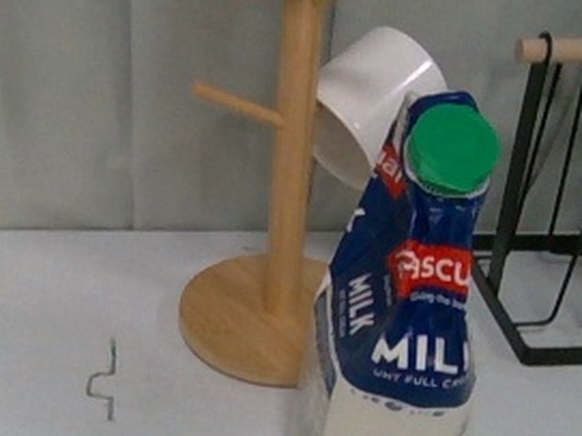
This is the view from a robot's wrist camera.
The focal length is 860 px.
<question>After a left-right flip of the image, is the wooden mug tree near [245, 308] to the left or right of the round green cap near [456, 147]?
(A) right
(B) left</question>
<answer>A</answer>
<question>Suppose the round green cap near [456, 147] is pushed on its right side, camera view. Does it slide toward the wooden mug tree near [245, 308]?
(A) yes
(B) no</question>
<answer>A</answer>
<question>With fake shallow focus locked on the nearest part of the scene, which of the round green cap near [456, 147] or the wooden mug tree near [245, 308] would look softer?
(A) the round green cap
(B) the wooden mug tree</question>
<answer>B</answer>
